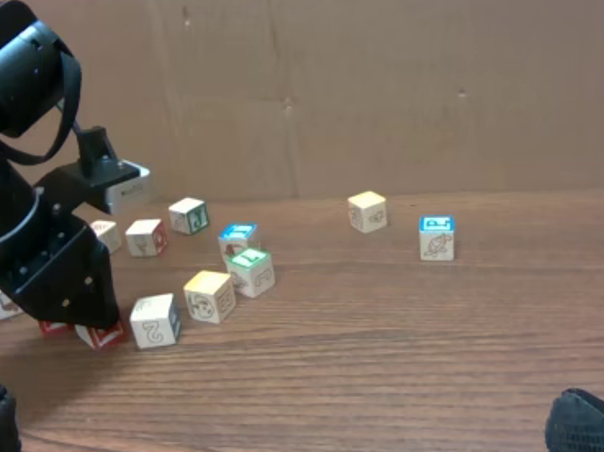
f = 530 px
Query: If you reflected this image in a mirror held along its side edge, would the reflection show the numbered cube located at (156, 316) to the left or right of the lettered cube located at (367, 203)?
[A] right
[B] left
Result: A
Query: Which way, left or right, should the view swing so the shot moves off the lettered cube located at (367, 203) and onto the numbered cube located at (156, 316)?
[A] right
[B] left
Result: B
